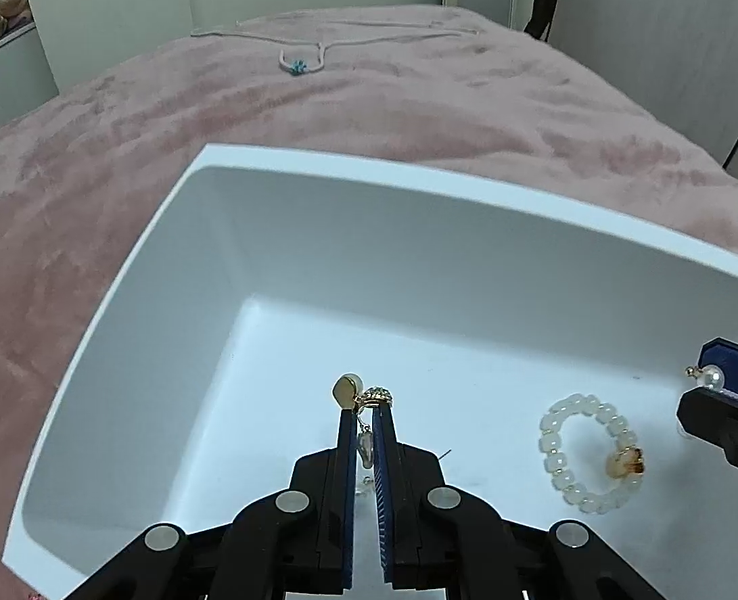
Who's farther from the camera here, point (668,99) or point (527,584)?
point (668,99)

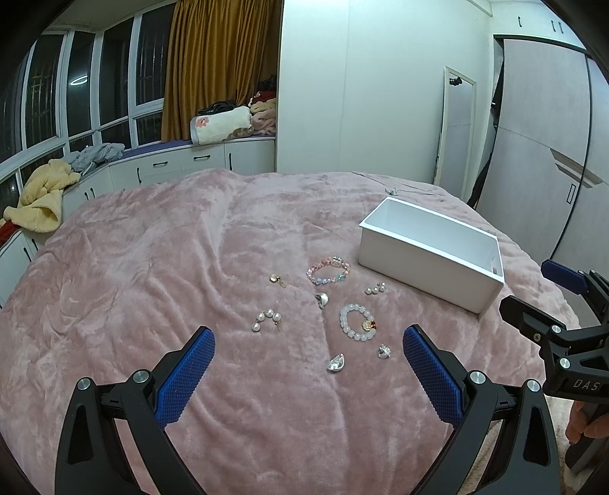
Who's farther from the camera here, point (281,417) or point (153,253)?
point (153,253)

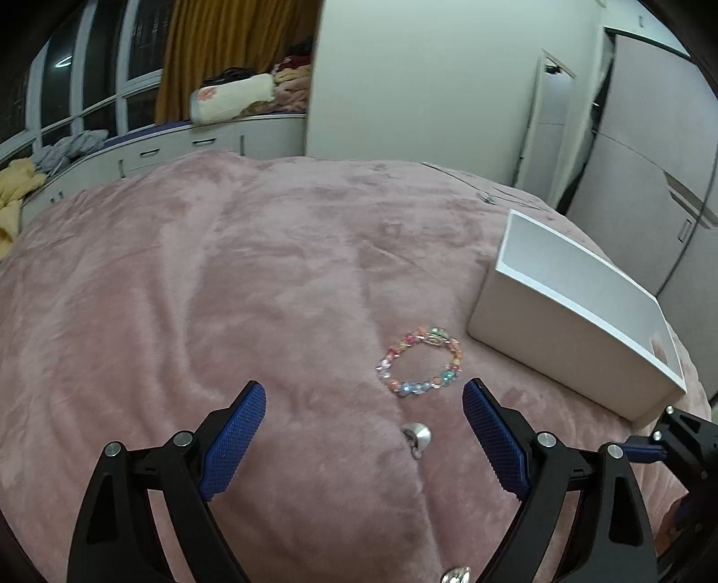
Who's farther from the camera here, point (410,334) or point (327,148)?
point (327,148)

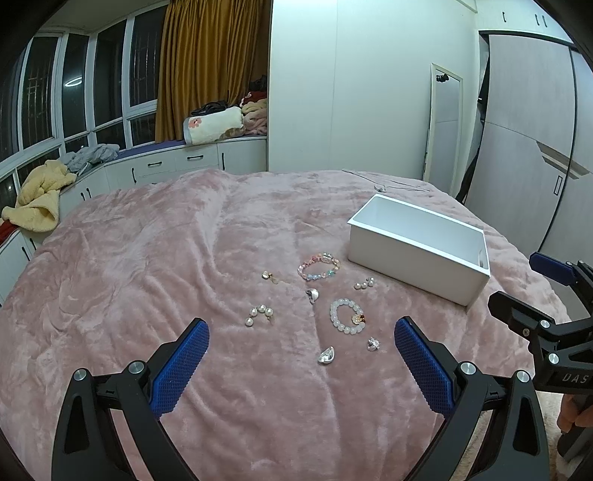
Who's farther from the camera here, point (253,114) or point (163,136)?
point (163,136)

